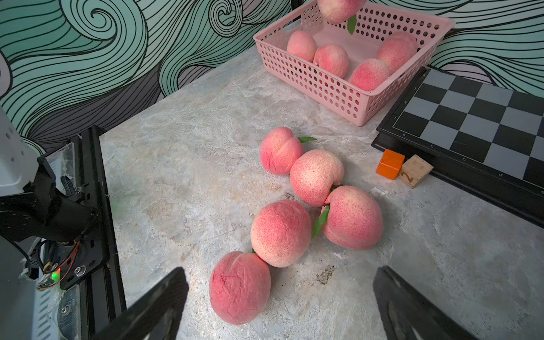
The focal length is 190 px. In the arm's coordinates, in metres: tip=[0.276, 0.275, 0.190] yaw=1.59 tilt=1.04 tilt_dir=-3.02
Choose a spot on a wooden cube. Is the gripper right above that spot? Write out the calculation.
Wooden cube: pixel (416, 170)
Spot straight below the gripper: (302, 291)
Error right in the image ≈ 0.176 m
Error up in the image ≈ 0.140 m
Image right, in the arm's axes = (cos(yaw), sin(yaw)) = (cos(1.59), sin(1.59)) = (-0.019, 1.000)
Image up, in the arm's axes = (-sin(yaw), cos(yaw)) = (-1.000, -0.019)
Move = error right · image right + error up · image up = 0.176 · (-0.019, 1.000) + 0.140 · (-1.000, -0.019) = (-0.143, 0.173) m
New position = tip + move = (0.276, 0.275) + (-0.143, 0.173) = (0.133, 0.448) m
Distance to move = √((-0.143)² + 0.173²) = 0.224 m
Lined up (within 0.02 m)? 0.224 ≥ 0.02, so no
